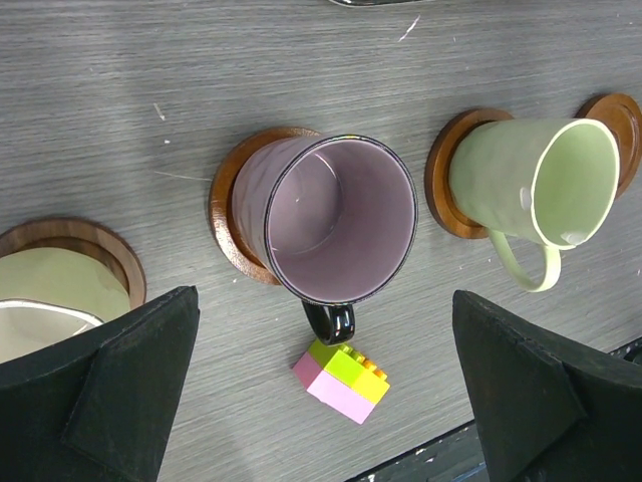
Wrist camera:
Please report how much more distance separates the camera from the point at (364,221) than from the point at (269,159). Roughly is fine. I'd say 43 mm.
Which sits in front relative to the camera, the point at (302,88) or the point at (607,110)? The point at (302,88).
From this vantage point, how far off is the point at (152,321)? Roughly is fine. Roughly 113 mm.
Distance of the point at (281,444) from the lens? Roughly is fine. Depth: 355 mm.
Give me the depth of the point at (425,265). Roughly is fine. I'd estimate 373 mm.
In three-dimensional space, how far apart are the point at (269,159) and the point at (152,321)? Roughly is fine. It's about 138 mm.
